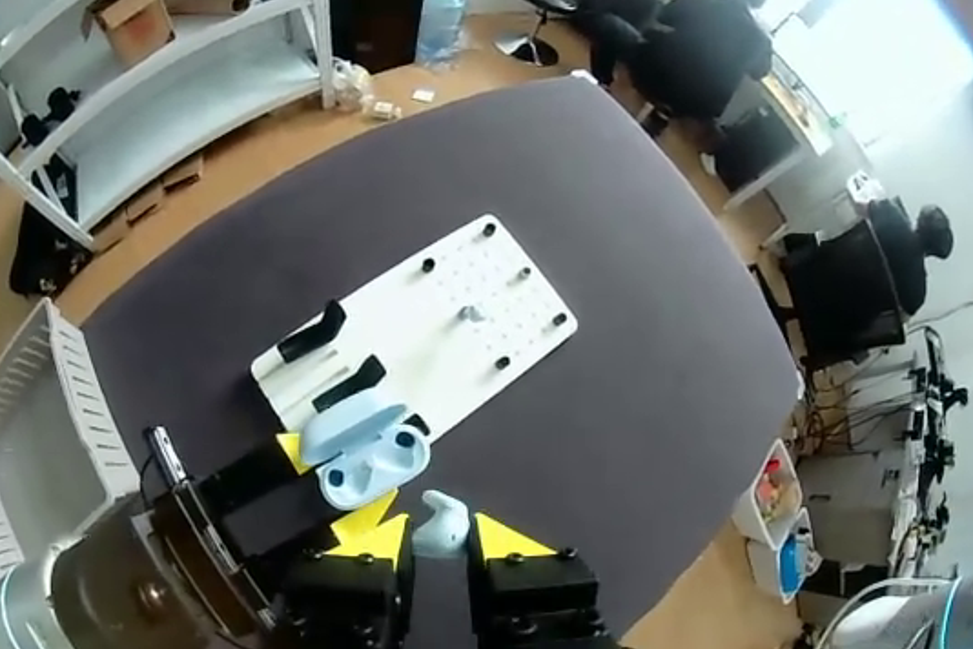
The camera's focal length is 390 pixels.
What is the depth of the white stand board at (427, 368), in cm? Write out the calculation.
Physical span ≈ 15.8 cm
Edges: (370, 283), (462, 419)
Apparent span = sqrt((462 - 370)^2 + (419 - 283)^2) = 164 px
Depth = focal length * physical span / apparent span = 390 * 15.8 / 164 = 37.6 cm
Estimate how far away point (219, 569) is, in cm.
14.5
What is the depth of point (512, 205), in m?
0.41
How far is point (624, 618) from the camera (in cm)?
36.0
